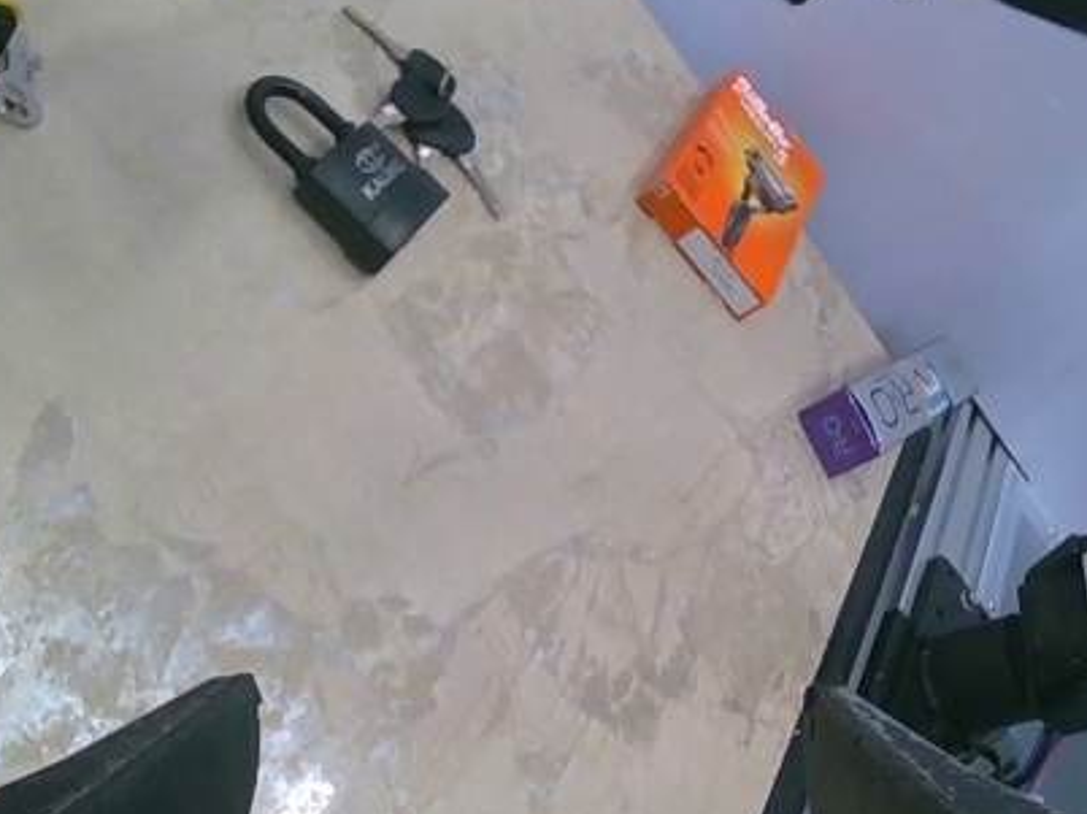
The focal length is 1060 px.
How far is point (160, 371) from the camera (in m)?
0.371
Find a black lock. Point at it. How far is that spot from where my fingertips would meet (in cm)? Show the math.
Where the fingertips would meet: pixel (526, 707), depth ~ 14.8 cm
Black lock: pixel (366, 193), depth ~ 43.4 cm
Ahead = object depth - fingertip depth = 43.4 - 14.8 = 28.6 cm
Right of the fingertips ~ -8.2 cm
Down from the fingertips ~ -16.4 cm
Straight-line distance = sqrt(ahead**2 + right**2 + down**2) = sqrt(28.6**2 + (-8.2)**2 + (-16.4)**2) = 34.0 cm
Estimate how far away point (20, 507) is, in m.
0.323
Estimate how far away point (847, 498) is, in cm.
67.0
